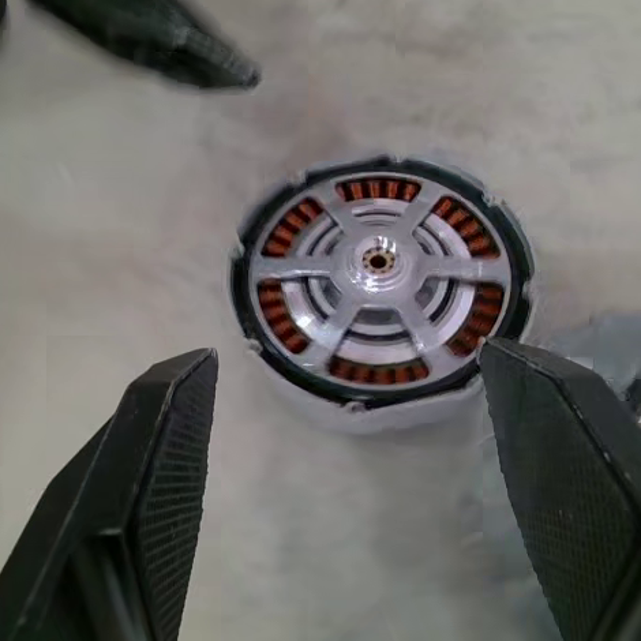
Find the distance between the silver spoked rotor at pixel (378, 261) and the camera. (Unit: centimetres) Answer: 18 cm.
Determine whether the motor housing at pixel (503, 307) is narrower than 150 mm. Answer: Yes.
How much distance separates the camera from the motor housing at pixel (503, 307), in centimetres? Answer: 16 cm.
